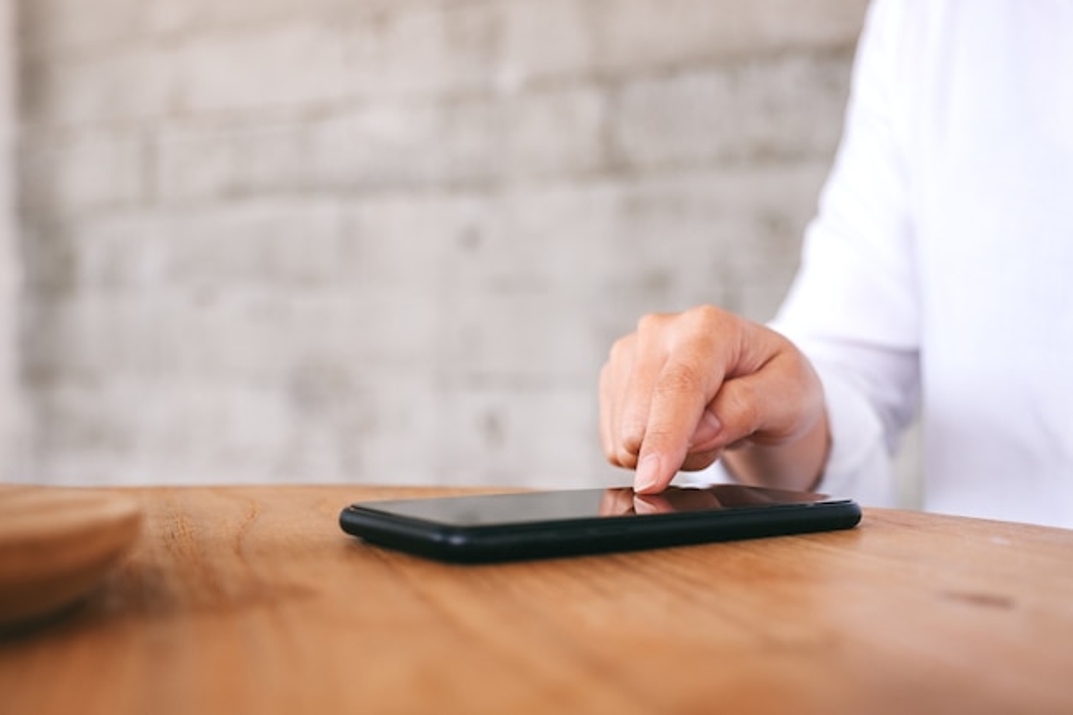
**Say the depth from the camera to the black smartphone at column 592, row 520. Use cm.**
43.1 centimeters.

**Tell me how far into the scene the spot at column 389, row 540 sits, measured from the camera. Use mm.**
434 millimeters.

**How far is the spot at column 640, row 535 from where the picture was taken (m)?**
0.435 meters.

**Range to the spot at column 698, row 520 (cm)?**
45.0 centimeters.

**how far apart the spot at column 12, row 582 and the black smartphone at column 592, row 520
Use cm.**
15.8 centimeters.

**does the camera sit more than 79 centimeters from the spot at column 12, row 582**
No.

